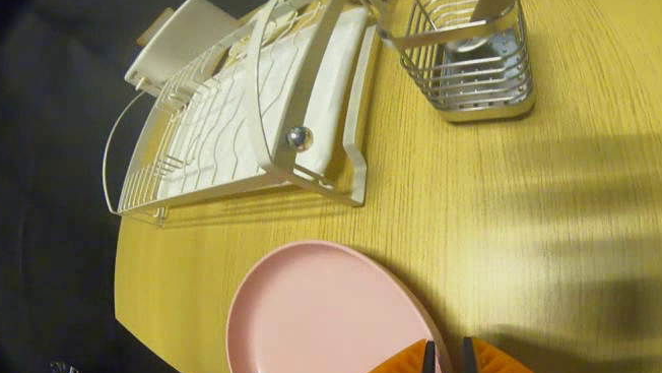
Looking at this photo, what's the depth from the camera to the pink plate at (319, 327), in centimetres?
22.1 centimetres
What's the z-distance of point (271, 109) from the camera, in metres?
0.368 metres
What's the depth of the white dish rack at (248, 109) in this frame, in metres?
0.180 metres
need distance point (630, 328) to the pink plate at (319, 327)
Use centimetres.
20.1 centimetres
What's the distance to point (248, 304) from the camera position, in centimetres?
25.7 centimetres
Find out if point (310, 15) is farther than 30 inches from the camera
no
